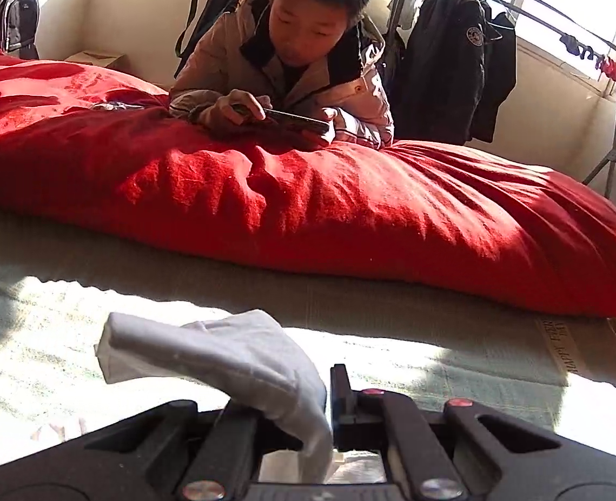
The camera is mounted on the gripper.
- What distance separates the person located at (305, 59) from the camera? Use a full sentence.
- Measured from the camera, the person located at (305, 59) is 71.8 cm away.
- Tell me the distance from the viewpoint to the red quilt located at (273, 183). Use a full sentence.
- The red quilt located at (273, 183) has a depth from the camera of 50.0 cm.
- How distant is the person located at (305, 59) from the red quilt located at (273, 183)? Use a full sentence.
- As the crow flies, the red quilt located at (273, 183) to the person located at (305, 59) is 36.2 cm.
